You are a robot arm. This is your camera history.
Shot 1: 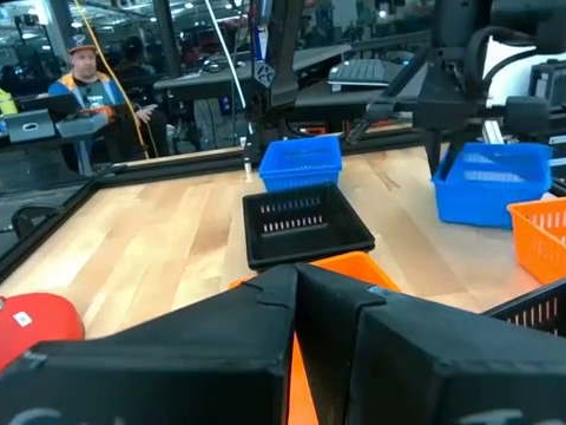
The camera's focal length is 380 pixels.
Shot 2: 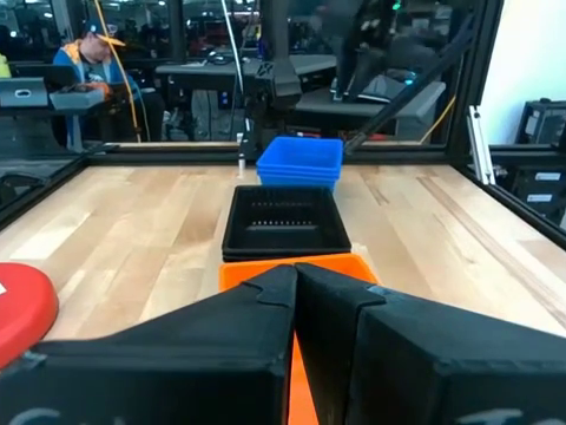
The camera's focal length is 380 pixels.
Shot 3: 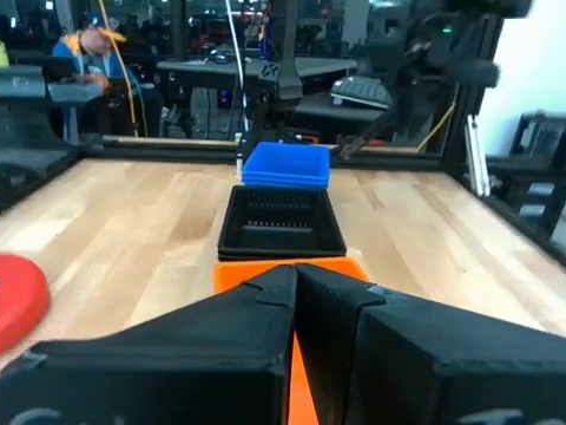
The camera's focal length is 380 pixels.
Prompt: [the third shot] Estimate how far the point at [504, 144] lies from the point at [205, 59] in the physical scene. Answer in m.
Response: around 3.13 m

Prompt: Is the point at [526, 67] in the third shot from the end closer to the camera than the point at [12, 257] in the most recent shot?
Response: nope

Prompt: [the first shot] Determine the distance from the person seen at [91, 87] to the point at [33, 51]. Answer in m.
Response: around 1.39 m

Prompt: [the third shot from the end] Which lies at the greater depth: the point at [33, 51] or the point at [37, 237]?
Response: the point at [33, 51]

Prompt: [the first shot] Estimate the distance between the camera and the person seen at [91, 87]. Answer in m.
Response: around 2.27 m

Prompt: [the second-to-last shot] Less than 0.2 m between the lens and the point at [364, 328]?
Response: yep

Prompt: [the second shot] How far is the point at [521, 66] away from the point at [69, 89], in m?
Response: around 3.38 m

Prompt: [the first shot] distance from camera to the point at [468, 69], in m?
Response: around 0.41 m

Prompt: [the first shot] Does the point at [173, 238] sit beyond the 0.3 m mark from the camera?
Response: yep

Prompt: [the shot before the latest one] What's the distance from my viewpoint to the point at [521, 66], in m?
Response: around 3.23 m

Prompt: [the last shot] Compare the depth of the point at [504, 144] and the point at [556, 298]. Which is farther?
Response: the point at [504, 144]

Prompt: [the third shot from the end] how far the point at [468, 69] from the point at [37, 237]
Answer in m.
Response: around 0.64 m

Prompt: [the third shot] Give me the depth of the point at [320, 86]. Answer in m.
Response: around 1.29 m

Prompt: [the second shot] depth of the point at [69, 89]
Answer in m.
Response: around 2.00 m

